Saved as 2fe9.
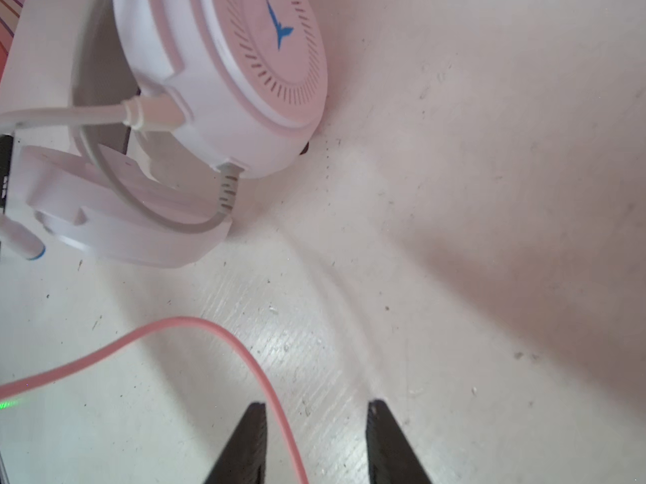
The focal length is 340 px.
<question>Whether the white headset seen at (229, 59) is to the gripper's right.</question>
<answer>no</answer>
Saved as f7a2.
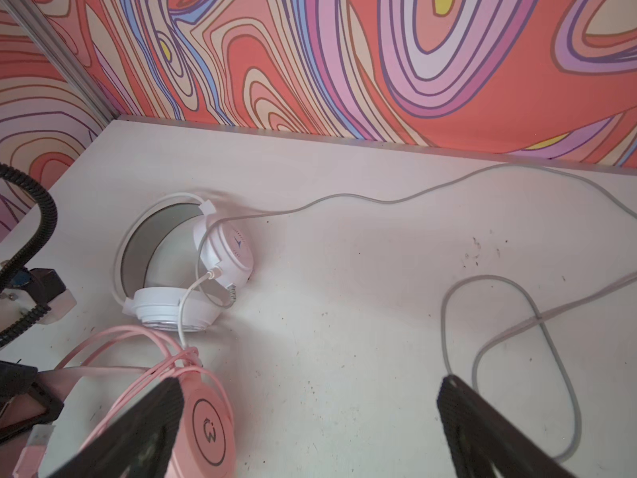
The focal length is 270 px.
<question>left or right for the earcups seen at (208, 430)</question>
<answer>left</answer>
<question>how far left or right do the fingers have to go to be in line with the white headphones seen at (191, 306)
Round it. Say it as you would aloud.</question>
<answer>fourteen centimetres to the left</answer>
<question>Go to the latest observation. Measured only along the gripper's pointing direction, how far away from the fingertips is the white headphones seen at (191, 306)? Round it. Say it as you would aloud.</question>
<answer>nineteen centimetres</answer>
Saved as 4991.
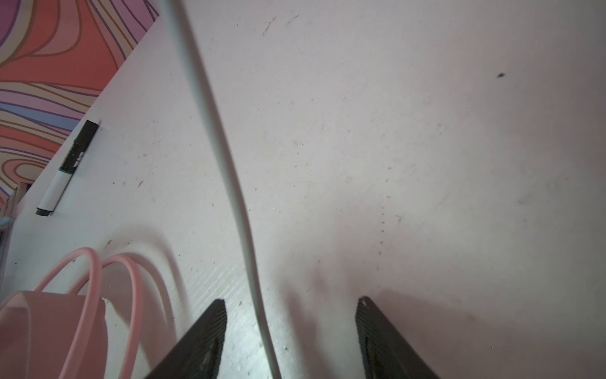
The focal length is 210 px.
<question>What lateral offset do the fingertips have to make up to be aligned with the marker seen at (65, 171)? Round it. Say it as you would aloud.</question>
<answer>thirty-three centimetres to the left</answer>
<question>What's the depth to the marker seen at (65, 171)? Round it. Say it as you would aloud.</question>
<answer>thirty-two centimetres</answer>
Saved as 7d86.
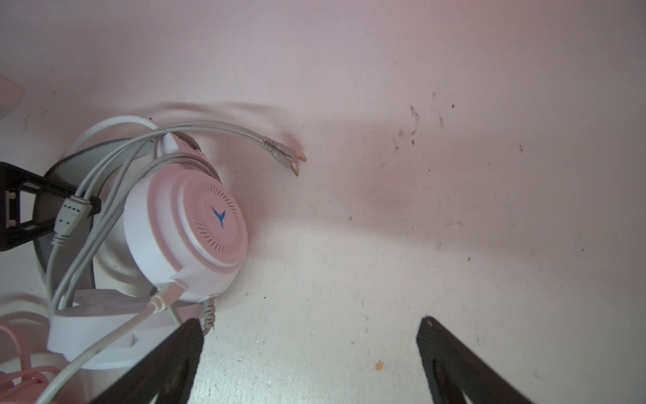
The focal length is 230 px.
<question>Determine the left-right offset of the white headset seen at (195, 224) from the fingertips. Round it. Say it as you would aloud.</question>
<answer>seven centimetres to the left</answer>
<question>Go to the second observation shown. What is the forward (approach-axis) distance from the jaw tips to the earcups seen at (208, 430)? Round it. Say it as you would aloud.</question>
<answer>seven centimetres</answer>
